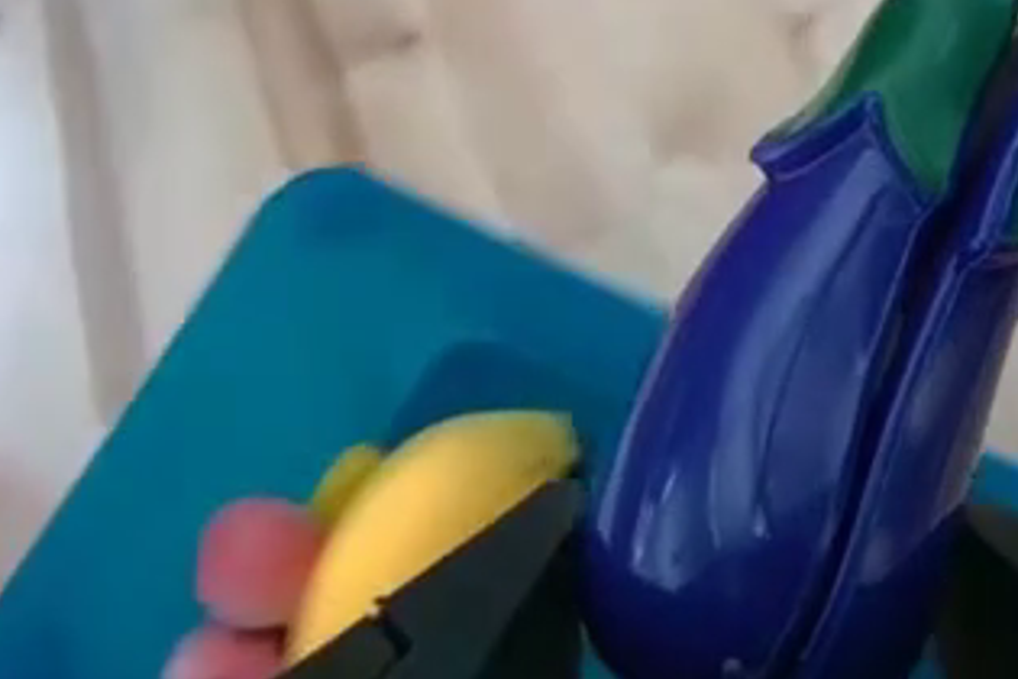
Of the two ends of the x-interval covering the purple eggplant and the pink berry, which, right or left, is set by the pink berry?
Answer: Left.
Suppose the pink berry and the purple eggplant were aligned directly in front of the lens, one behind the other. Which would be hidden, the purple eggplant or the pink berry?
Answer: The pink berry.
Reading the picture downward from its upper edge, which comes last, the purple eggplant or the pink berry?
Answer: The pink berry.
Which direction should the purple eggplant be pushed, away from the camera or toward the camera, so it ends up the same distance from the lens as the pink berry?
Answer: Away from the camera.
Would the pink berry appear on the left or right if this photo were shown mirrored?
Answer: Right.
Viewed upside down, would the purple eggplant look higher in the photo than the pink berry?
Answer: No.
